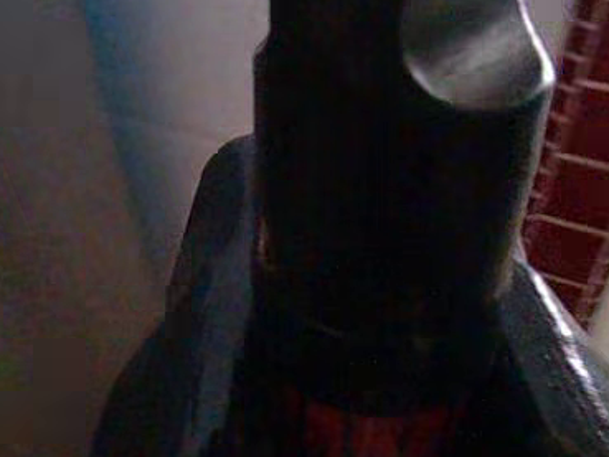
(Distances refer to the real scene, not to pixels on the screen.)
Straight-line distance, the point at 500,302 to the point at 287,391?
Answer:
It comes to 2.2 cm.
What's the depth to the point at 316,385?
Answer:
It's about 6.4 cm away.
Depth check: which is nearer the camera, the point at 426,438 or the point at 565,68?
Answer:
Going with the point at 426,438.
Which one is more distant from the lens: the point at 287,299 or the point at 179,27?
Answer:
I think the point at 179,27.
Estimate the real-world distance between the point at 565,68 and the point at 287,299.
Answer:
About 35.1 cm apart.
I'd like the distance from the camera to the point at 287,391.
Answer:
Looks like 6.6 cm.
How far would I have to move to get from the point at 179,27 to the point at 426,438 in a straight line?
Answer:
Just about 44.4 cm.
